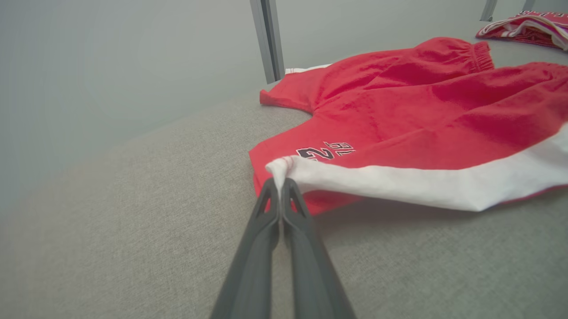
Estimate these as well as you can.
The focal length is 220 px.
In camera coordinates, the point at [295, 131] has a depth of two hundred twenty-four millimetres.
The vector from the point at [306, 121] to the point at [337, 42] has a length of six hundred ten millimetres.
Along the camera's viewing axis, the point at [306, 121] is two hundred sixty-five millimetres out.
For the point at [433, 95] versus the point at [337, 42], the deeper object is the point at [337, 42].
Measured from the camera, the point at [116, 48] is four hundred eighty-eight millimetres away.
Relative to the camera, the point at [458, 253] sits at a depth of one hundred forty millimetres.
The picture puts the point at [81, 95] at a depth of five hundred five millimetres.
